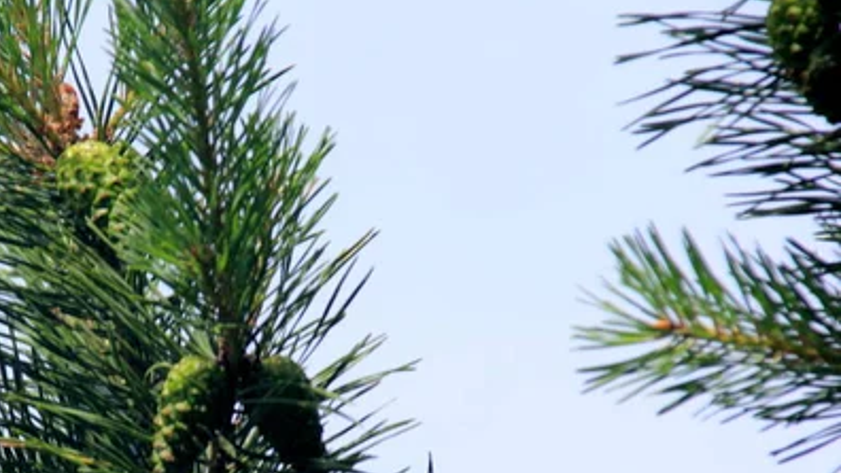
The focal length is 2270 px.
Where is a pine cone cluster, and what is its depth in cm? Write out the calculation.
Pixel: (260, 401)
Edge pixels: (156, 416), (317, 410)
Size in the image = √((317 - 156)² + (416 - 410)²) = 161 px
Physical size ≈ 4.7 cm
Distance from the camera = focal length · physical size / size in the image = 2270 · 4.7 / 161 = 66.3 cm
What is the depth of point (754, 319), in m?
0.57
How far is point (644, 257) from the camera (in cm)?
57.1
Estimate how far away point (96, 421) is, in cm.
67.7
